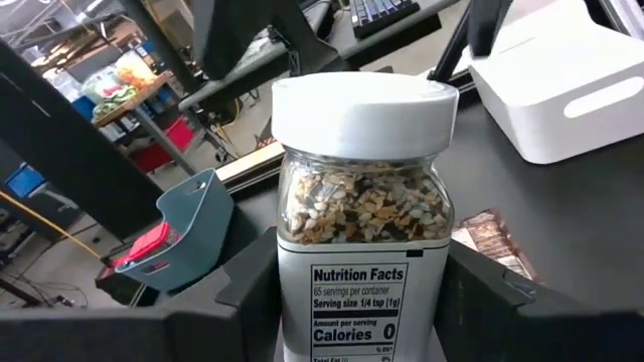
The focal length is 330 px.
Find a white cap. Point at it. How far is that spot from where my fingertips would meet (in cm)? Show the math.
Where the fingertips would meet: pixel (355, 241), depth: about 11.0 cm
White cap: pixel (352, 115), depth: about 6.6 cm
Ahead = object depth - fingertip depth = 6.6 - 11.0 = -4.4 cm
Right of the fingertips: about -0.5 cm
Down from the fingertips: about -3.3 cm
Distance = sqrt(ahead^2 + right^2 + down^2) = sqrt((-4.4)^2 + (-0.5)^2 + (-3.3)^2) = 5.5 cm
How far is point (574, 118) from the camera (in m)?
0.286
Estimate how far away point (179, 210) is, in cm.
61.4
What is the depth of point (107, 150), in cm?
244.8
